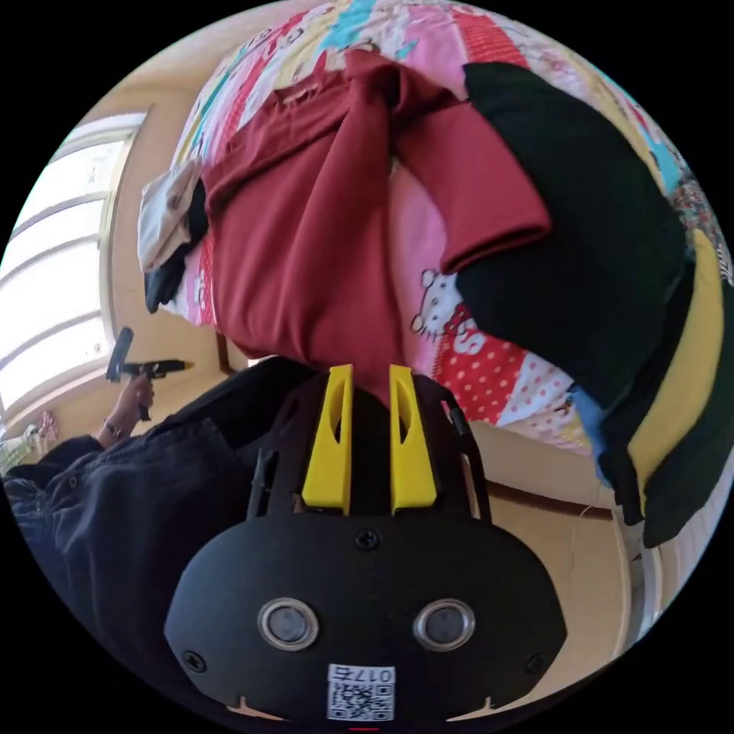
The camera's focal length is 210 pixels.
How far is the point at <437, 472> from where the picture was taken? Approx. 0.066 metres
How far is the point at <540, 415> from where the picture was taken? Approx. 0.266 metres
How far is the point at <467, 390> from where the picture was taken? Approx. 0.302 metres
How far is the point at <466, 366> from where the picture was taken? Approx. 0.287 metres
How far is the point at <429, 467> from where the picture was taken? Approx. 0.068 metres
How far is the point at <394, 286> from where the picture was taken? Approx. 0.279 metres
